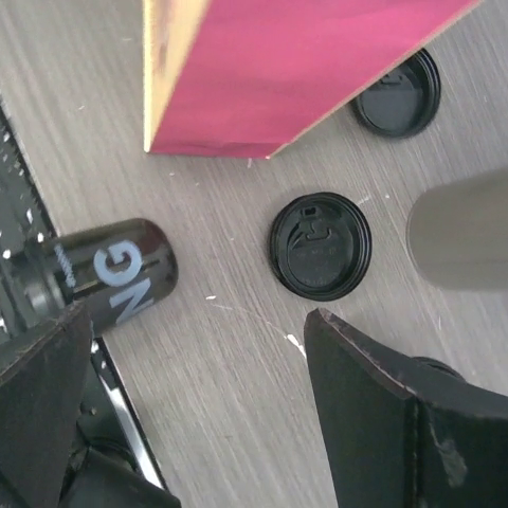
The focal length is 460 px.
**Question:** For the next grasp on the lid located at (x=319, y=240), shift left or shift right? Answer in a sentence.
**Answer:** In the photo, the lid located at (x=319, y=240) is found to the right of the gripper.

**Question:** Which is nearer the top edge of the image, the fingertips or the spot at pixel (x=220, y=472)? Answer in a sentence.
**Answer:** The fingertips are closer to the top edge than the spot at pixel (x=220, y=472).

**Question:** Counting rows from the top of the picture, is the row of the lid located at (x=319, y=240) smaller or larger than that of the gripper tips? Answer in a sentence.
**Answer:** The row number is smaller for the lid located at (x=319, y=240).

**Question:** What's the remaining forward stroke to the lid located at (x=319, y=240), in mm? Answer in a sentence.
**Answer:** The lid located at (x=319, y=240) lies ahead of the gripper tips, along the gripper axis, by 181 millimetres.

